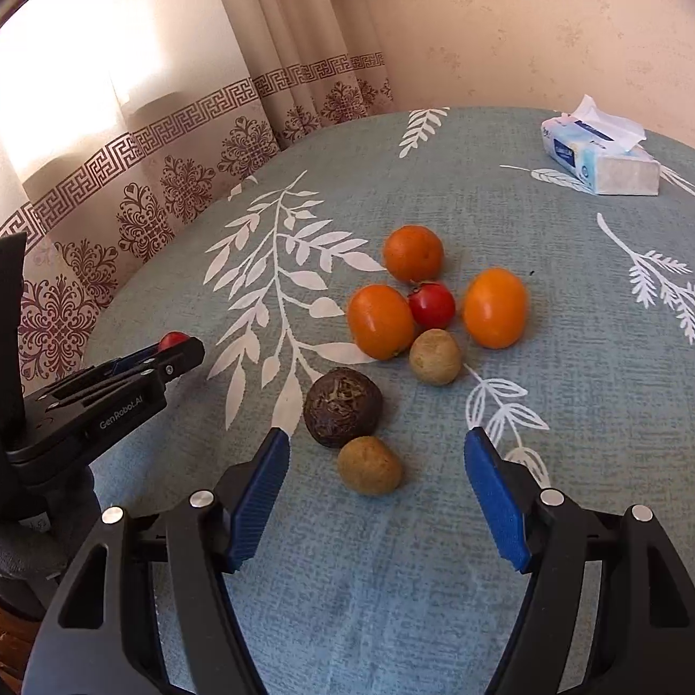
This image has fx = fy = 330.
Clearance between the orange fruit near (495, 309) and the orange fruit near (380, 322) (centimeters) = 2.6 centimetres
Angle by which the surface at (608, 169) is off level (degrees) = 85°
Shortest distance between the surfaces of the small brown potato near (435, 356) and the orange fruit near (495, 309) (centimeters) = 1.2 centimetres
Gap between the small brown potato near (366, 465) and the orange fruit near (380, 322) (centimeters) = 4.8 centimetres
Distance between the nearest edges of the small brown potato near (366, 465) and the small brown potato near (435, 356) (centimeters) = 3.7 centimetres
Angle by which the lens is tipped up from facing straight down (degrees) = 42°
